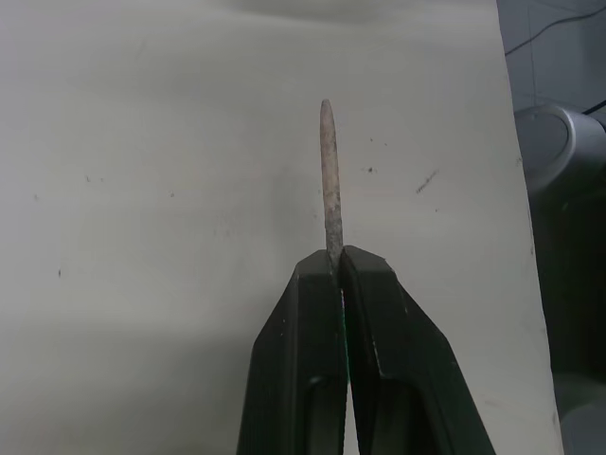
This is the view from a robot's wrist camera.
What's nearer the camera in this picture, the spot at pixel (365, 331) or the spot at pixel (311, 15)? The spot at pixel (365, 331)
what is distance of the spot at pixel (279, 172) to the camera 14.1 cm
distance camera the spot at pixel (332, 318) 6.6 cm
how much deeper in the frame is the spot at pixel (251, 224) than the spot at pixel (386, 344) 7.1 cm
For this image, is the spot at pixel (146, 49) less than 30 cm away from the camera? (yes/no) Yes
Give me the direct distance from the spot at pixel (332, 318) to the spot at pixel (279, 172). 8.4 cm
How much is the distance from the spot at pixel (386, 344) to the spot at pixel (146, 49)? 15.8 cm
